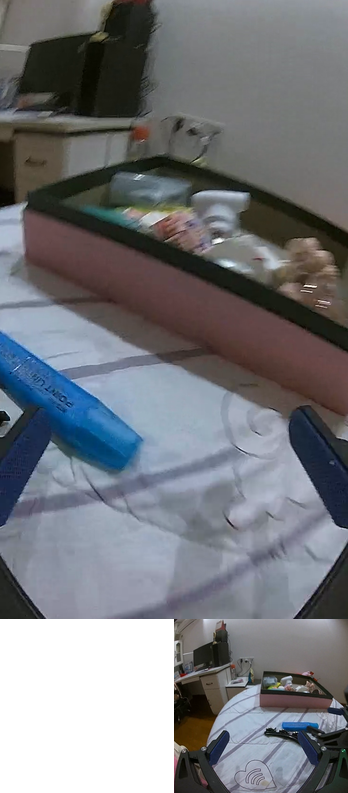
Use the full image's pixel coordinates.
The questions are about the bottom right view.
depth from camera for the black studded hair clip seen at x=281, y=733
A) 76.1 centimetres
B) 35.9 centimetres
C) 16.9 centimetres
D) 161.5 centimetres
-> C
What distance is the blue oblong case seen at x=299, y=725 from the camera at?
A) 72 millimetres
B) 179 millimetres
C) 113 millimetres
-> B
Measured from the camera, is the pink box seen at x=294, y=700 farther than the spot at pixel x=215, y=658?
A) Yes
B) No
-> B
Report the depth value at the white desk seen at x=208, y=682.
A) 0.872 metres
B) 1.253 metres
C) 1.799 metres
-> A
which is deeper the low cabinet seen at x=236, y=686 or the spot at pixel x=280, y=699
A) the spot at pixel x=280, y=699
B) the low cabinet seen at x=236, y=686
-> B
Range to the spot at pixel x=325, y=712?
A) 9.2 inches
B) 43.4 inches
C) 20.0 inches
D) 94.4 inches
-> A
